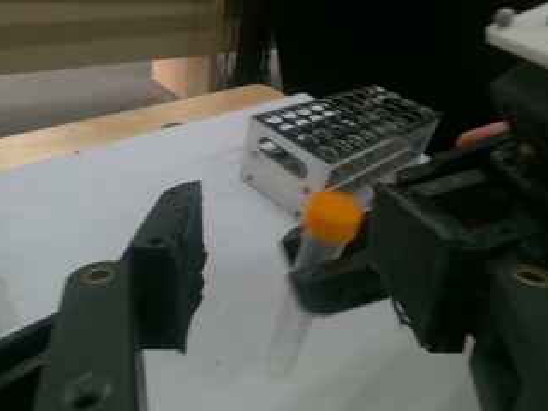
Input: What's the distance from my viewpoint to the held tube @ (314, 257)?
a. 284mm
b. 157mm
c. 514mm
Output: b. 157mm
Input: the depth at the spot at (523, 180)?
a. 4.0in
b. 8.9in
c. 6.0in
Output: c. 6.0in
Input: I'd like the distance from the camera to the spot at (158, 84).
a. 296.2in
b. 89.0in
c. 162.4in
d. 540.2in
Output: b. 89.0in
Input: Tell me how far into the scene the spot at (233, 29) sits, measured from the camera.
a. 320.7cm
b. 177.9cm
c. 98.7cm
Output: b. 177.9cm
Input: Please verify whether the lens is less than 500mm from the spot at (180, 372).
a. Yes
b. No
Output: a. Yes
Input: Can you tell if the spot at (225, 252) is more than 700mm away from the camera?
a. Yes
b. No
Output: b. No
